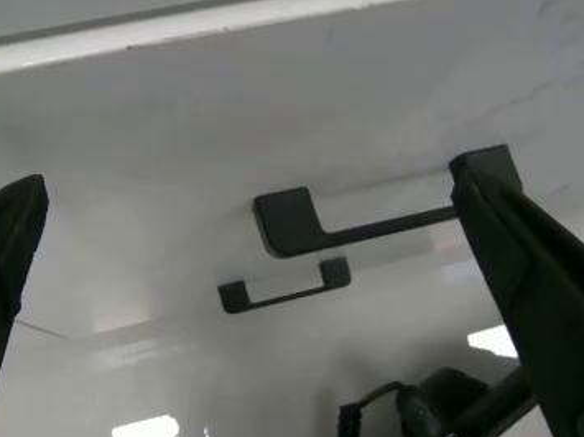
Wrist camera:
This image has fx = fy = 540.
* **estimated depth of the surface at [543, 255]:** 105 millimeters
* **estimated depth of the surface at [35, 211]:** 114 millimeters
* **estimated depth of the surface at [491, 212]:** 121 millimeters
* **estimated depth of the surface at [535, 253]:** 106 millimeters
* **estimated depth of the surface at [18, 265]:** 104 millimeters
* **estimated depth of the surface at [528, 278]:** 108 millimeters
